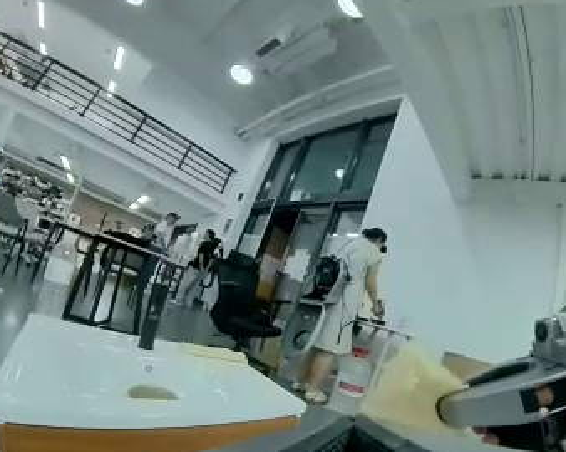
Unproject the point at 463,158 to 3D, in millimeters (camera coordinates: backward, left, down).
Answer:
(-2103, -1676, -762)

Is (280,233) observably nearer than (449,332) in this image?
No

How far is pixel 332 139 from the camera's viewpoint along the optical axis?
217.58 inches

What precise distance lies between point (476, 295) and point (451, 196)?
1218mm

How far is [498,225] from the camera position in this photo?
2007mm

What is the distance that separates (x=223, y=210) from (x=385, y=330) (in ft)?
18.359

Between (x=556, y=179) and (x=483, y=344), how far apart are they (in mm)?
1863

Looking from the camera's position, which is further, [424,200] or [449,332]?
[424,200]

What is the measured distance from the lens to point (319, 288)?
189.8 centimetres

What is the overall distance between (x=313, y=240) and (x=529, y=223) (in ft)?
10.609

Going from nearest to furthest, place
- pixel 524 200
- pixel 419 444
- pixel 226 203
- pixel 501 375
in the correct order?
1. pixel 419 444
2. pixel 501 375
3. pixel 524 200
4. pixel 226 203

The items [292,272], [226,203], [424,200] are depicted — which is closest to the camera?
[424,200]

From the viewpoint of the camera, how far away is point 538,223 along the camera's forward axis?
5.594 feet

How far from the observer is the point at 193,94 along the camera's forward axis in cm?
652.0

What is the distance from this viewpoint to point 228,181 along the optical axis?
285.63 inches

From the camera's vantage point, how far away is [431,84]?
1.591 meters

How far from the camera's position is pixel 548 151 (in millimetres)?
1504

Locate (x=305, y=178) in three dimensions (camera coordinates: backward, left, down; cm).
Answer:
(-550.9, -45.8, -101.8)

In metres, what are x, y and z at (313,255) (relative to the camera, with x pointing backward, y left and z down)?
(-4.167, -0.500, 0.472)

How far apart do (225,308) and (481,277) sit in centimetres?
242.7

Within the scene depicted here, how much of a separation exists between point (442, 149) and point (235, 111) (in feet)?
19.688

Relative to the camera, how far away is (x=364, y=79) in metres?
4.503

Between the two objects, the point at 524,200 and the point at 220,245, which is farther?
the point at 220,245
